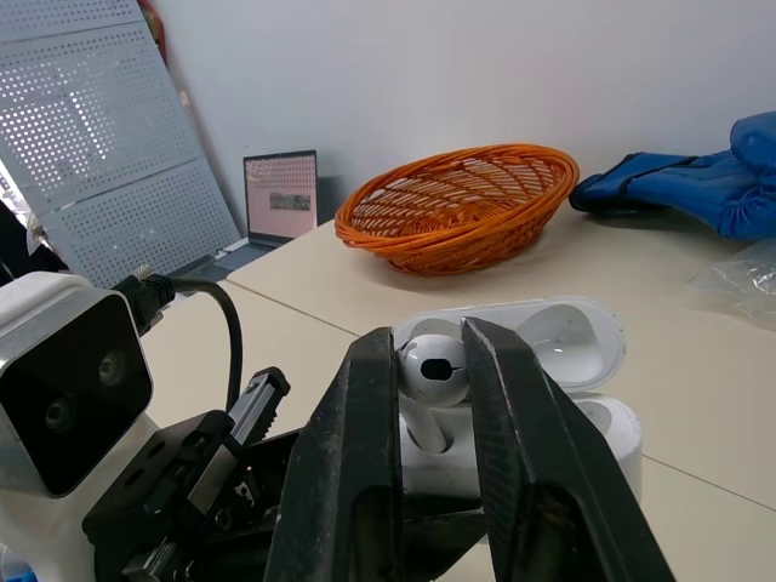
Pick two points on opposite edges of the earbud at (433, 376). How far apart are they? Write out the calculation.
Physical size ≈ 1.4 cm
Opposite edges: (430, 333), (436, 406)
Size in pixels = √((436 - 430)² + (406 - 333)²) = 73 px
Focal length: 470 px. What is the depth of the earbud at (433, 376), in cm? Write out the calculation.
Distance from the camera = focal length · physical size / size in pixels = 470 · 1.4 / 73 = 9.0 cm
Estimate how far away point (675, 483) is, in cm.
25.7
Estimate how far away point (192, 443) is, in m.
0.139
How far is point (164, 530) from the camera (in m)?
0.119
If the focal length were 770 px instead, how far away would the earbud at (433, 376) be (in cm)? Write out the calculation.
Distance from the camera = focal length · physical size / size in pixels = 770 · 1.4 / 73 = 14.8 cm
